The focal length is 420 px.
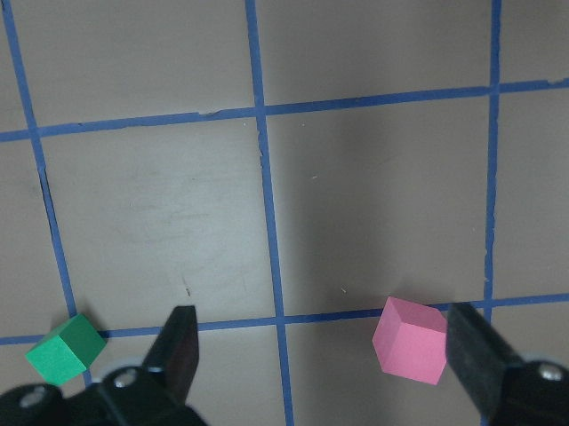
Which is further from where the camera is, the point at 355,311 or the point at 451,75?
the point at 355,311

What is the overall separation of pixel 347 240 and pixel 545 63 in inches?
10.52

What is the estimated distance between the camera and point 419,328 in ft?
1.363

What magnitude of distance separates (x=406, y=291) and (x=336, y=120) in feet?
0.680

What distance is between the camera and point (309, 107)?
42.4 centimetres

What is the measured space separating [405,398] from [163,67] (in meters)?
0.465

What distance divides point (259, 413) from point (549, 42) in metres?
0.519

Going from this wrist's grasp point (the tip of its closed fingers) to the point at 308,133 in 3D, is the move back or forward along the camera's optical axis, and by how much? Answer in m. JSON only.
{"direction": "forward", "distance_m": 0.271}

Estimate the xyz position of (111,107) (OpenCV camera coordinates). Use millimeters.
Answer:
(-184, -106, 425)

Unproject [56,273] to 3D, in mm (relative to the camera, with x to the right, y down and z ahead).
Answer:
(-265, 70, 467)

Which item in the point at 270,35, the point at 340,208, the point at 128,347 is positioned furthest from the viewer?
the point at 128,347

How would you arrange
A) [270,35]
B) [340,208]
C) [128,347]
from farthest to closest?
[128,347], [340,208], [270,35]

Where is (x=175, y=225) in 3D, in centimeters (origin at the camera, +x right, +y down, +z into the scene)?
(-12.7, 1.6, 45.3)

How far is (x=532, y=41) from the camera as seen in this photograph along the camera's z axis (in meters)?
0.409

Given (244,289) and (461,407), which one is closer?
(244,289)

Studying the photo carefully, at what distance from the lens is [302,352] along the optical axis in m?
0.488

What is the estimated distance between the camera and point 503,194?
1.459 ft

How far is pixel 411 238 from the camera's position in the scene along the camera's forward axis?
0.456m

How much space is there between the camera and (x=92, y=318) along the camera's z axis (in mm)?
480

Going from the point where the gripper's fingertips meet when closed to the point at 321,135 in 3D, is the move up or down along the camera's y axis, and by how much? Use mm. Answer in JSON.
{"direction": "up", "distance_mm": 118}

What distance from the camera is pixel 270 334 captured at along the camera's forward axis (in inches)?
19.02

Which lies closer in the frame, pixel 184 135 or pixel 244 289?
pixel 184 135

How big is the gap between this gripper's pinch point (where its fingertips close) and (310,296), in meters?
0.318

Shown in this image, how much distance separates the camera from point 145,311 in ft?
1.566

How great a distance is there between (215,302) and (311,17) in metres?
0.319

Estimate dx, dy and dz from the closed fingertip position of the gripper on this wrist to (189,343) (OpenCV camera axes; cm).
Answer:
(-4.4, 0.4, -2.6)

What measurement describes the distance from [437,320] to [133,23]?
434 mm
